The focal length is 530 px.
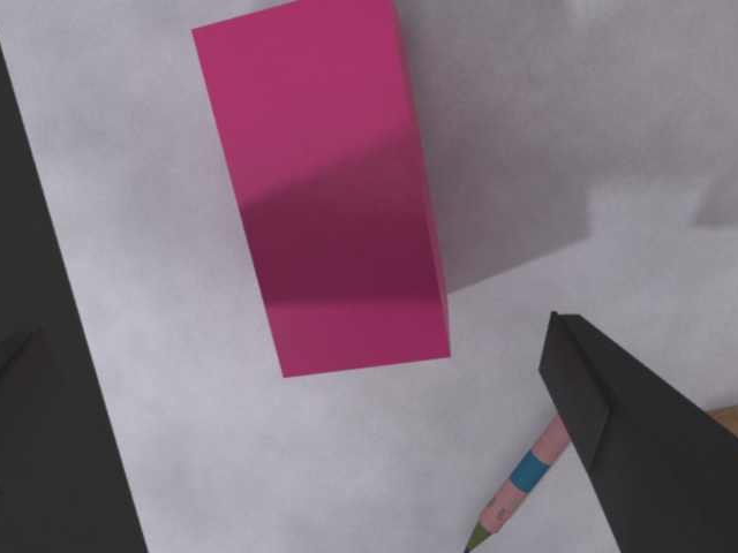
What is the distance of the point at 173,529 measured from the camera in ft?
0.691

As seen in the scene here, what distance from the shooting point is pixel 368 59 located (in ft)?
0.355

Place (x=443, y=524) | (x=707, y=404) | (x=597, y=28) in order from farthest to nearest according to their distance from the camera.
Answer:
(x=443, y=524) > (x=707, y=404) > (x=597, y=28)

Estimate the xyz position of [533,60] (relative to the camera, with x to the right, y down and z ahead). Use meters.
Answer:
(0.045, -0.059, 0.147)

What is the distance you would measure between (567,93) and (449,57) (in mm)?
34

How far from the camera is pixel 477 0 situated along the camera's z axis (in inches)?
5.67

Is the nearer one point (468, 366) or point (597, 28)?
point (597, 28)

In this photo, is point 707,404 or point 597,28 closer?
point 597,28

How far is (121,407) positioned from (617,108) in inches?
7.63

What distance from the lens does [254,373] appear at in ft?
0.609

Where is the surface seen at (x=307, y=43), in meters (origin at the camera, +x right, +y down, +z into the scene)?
(-0.013, -0.048, 0.109)

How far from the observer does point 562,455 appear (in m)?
0.180

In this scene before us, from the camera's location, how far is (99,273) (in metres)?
0.182

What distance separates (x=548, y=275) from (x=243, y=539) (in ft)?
0.505

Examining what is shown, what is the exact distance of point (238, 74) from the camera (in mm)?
112

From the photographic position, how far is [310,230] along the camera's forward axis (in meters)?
0.120

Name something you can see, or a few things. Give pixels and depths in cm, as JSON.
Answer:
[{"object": "block", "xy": [330, 181], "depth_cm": 11.6}, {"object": "pen", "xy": [520, 482], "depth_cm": 17.6}]

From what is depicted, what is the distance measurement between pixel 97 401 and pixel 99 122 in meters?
1.074
